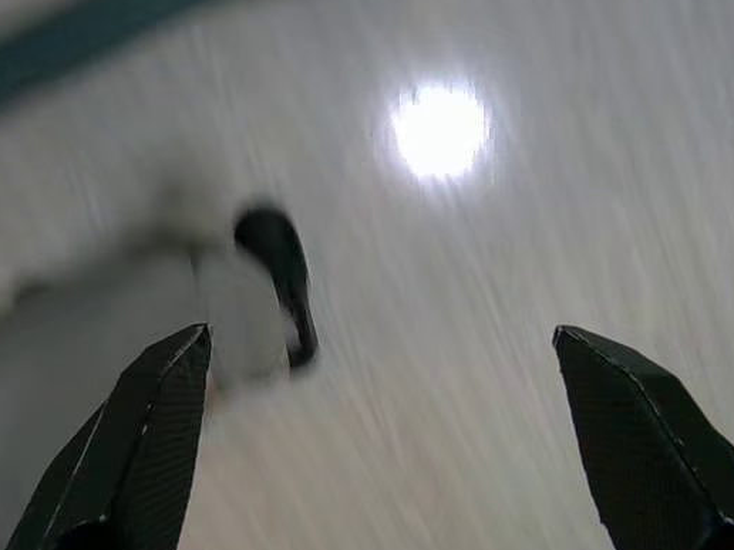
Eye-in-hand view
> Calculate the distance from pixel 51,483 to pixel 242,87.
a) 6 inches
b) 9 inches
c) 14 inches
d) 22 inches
d)
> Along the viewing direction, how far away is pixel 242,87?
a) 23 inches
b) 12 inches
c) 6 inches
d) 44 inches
a)
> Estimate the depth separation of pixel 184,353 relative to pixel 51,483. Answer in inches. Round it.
1 inch
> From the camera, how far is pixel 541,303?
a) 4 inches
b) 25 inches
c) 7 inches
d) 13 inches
b)
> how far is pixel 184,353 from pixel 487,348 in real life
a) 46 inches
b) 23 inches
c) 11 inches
b)
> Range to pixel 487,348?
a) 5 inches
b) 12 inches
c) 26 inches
c)
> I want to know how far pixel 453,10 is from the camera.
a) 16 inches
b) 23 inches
b)
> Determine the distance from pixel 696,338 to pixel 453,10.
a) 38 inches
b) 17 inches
b)
